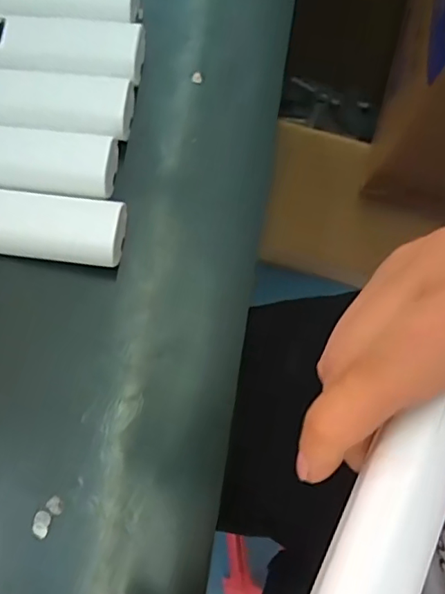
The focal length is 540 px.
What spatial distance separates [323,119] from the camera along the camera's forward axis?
3.616 ft

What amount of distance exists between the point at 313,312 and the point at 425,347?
0.341 meters

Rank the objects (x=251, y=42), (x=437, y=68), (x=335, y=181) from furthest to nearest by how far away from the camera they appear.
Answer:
(x=335, y=181) > (x=437, y=68) > (x=251, y=42)

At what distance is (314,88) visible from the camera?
1.111 metres

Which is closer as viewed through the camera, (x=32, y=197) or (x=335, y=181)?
(x=32, y=197)

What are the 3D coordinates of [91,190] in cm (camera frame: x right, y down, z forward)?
(-6.6, -5.2, 27.3)

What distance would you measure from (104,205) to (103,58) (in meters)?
0.083

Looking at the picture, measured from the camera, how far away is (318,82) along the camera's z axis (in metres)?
1.158

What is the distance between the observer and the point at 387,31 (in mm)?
1041

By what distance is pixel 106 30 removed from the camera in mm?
299

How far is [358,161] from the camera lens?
68.5 cm

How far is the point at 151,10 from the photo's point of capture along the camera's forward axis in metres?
0.330

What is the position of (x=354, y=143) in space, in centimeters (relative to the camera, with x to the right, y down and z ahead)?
(15.5, -18.1, 69.4)

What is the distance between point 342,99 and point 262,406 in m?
0.841

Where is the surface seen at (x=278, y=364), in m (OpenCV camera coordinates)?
(0.046, 0.057, 0.450)

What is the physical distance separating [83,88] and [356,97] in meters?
0.983

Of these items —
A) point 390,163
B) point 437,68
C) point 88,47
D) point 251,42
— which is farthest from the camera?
point 390,163

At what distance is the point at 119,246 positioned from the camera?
273mm

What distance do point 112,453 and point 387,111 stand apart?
20.95 inches

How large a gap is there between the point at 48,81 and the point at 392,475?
0.255m

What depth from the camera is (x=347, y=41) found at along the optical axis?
106.9 centimetres

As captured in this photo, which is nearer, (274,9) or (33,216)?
(33,216)

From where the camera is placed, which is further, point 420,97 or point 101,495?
point 420,97
